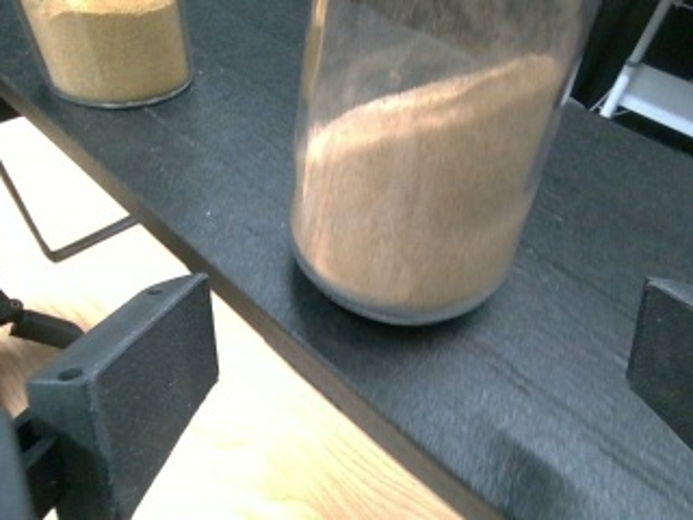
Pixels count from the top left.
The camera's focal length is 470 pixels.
lens-to-spot at (377, 473) distance = 31.7 centimetres
distance between the spot at (157, 100) and the spot at (76, 304) = 24.6 centimetres
camera range to the spot at (76, 304) = 39.9 centimetres
